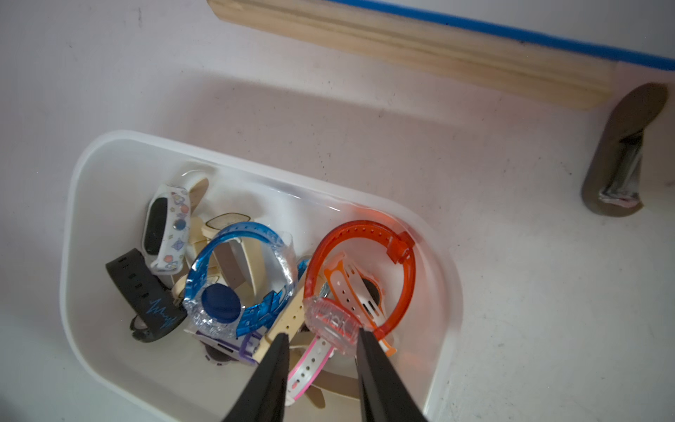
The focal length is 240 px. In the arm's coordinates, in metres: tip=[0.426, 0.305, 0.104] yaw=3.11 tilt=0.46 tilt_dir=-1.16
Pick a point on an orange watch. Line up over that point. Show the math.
Orange watch: pixel (329, 319)
Spot straight below the gripper: (345, 297)
Gap right in the picture ≈ -0.008 m
Gap up in the picture ≈ -0.010 m
Picture right, in the arm's axes = (cos(yaw), sin(yaw)) = (cos(3.11), sin(3.11)) = (-1.000, 0.032)
Picture up, in the arm's axes = (-sin(yaw), cos(yaw)) = (-0.032, -1.000)
Move = gap right * picture right + gap up * picture up = -0.008 * (-1.000, 0.032) + (-0.010) * (-0.032, -1.000) = (0.008, 0.010) m
Target = tip + move = (0.426, 0.305) + (0.008, 0.010) = (0.434, 0.315) m
Length of the move = sqrt(0.008^2 + 0.010^2) = 0.013 m
Lined up before moving (within 0.02 m)? 0.013 < 0.02, so yes
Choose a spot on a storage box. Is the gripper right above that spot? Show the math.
Storage box: pixel (105, 190)
Spot straight below the gripper: (345, 297)
Gap right in the picture ≈ -0.187 m
Gap up in the picture ≈ 0.059 m
Picture right, in the arm's axes = (cos(yaw), sin(yaw)) = (cos(3.11), sin(3.11)) = (-1.000, 0.032)
Picture up, in the arm's axes = (-sin(yaw), cos(yaw)) = (-0.032, -1.000)
Move = gap right * picture right + gap up * picture up = -0.187 * (-1.000, 0.032) + 0.059 * (-0.032, -1.000) = (0.185, -0.065) m
Target = tip + move = (0.426, 0.305) + (0.185, -0.065) = (0.611, 0.240) m
Length of the move = sqrt(0.185^2 + (-0.065)^2) = 0.196 m
Lined up (within 0.02 m)? 0.196 >= 0.02, so no
